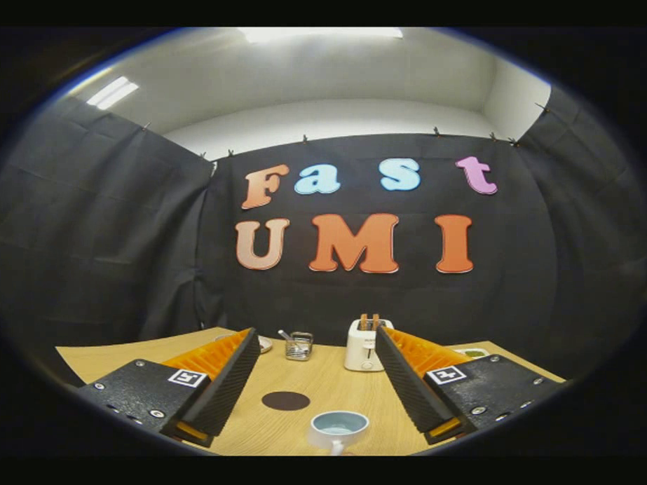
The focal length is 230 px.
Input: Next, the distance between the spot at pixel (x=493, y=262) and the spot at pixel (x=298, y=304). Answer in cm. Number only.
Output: 96.8
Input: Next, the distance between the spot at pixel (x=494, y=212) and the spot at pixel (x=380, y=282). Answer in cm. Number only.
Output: 69.1
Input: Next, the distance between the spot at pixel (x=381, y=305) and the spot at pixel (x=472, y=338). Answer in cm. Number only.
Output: 48.1
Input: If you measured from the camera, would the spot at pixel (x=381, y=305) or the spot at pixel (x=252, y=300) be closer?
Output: spot at pixel (x=381, y=305)
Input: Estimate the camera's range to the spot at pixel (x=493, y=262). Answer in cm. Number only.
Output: 83.0
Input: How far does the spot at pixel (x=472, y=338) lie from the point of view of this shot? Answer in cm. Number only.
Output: 78.0
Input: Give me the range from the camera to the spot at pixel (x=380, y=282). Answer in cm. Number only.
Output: 97.7
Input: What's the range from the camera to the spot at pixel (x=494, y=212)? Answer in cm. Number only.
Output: 87.1
